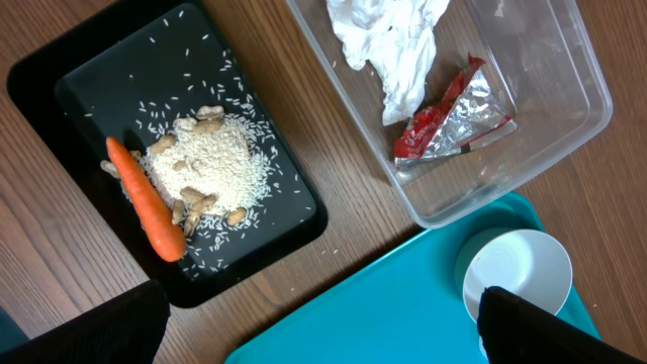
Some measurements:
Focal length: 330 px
(1) Suppose the foil wrapper gets flicked horizontally so it leaves the picture as soon as possible. Does it go right or left?
Solution: right
(2) Scanning upward from the bottom edge of the image, which of the foil wrapper or the carrot do you hit last?
Solution: the foil wrapper
(3) The foil wrapper would end up on which side, left or right, if the picture were turned through 360°?
Solution: right
(4) Is nudging the carrot to the left in the camera frame the way to close the gap between it and the gripper?
Solution: no
(5) Would cropping away the left half of the photo leave the carrot in it?
Solution: no
